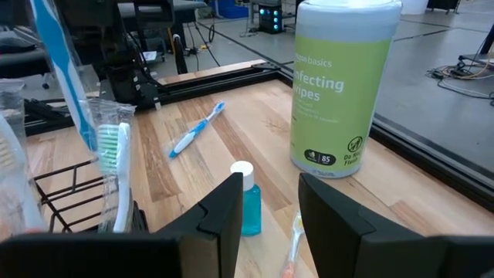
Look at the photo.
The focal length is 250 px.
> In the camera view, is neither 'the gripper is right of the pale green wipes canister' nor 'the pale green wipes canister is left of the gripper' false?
no
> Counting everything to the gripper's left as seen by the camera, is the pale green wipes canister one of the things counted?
no
